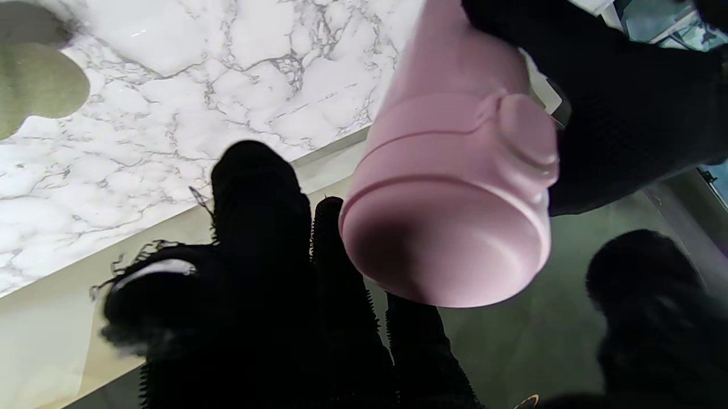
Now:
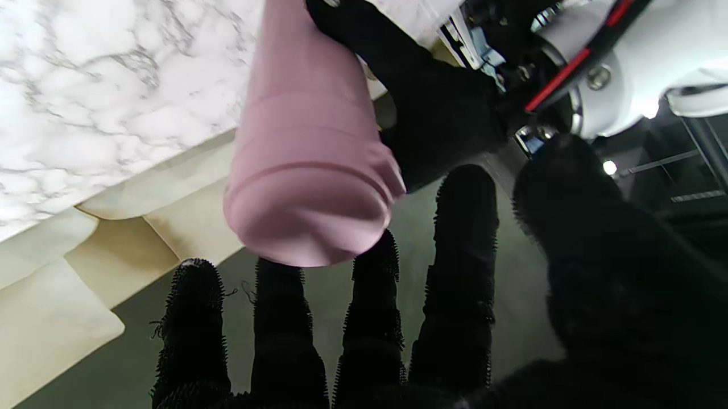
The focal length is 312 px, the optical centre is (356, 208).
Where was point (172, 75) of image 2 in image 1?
[313, 78]
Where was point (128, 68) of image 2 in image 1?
[280, 71]
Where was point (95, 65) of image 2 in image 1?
[257, 68]
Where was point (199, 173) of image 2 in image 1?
[321, 174]
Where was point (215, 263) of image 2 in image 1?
hidden
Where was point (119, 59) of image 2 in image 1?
[274, 63]
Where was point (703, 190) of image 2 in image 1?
out of view
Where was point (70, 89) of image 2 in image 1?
[235, 90]
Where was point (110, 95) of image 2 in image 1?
[263, 96]
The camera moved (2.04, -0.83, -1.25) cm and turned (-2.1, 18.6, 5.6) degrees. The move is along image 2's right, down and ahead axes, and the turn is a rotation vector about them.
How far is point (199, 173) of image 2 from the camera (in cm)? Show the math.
Match in image 1: (321, 174)
Lens distortion: small
Corrected for the turn = (321, 174) rotated by (2.1, -18.6, -5.6) degrees = (206, 168)
Parallax in x = 206 - 199 = 7 px, too small to triangulate
Depth by eye: about 60.7 cm
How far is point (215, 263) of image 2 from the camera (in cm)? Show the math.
Match in image 1: hidden, so can't triangulate
Depth by eye: about 59.4 cm
